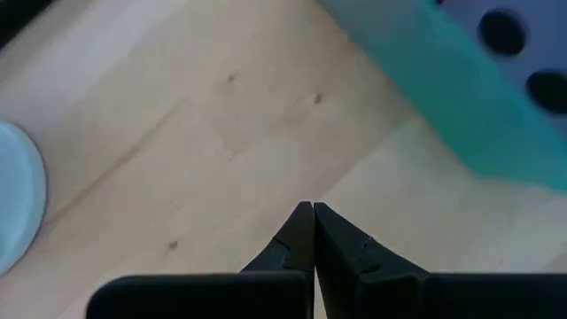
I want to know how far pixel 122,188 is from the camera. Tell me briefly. The camera's distance to pixel 122,188 comes out to 6.5 in.
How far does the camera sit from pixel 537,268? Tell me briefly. The depth of pixel 537,268 is 5.3 in.
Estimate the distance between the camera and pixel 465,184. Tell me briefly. The depth of pixel 465,184 is 5.6 in.
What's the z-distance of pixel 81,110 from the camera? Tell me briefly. The camera sees pixel 81,110 at a depth of 6.8 in.
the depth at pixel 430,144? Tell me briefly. Pixel 430,144 sits 5.8 in from the camera.
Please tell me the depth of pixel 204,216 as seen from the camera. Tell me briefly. The distance between the lens and pixel 204,216 is 6.2 in.
